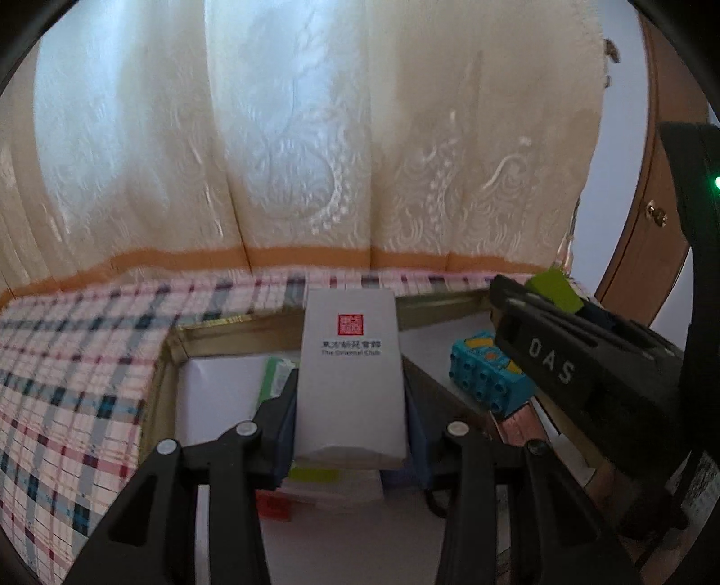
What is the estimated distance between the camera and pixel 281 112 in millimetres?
197

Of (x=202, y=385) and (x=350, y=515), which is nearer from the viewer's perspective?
(x=350, y=515)

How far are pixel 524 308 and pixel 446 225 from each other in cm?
24.6

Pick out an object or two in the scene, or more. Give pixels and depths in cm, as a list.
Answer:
- red brick (275,504): 11.2 cm
- blue brick (488,378): 16.4 cm
- green brick (553,288): 12.4 cm
- gold-rimmed tray (216,335): 18.6 cm
- red seal (350,325): 11.7 cm

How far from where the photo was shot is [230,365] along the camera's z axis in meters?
0.196

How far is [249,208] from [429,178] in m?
0.196

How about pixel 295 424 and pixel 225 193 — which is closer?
pixel 295 424

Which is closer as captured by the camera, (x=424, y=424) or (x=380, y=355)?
(x=424, y=424)

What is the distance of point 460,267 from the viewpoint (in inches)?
13.55

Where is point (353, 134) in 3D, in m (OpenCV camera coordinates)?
(0.001, -0.161, 0.220)

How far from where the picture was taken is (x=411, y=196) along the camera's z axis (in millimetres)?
278

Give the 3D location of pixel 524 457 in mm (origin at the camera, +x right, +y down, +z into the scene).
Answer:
(51, 44, 60)

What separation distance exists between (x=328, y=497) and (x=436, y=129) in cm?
30.8

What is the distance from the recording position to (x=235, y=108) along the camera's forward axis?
7.55 inches

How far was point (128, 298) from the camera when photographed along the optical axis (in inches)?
10.45

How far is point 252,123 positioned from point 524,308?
26.1 cm

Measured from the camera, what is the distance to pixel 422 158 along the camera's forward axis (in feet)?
0.813

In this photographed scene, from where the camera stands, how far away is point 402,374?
104 mm
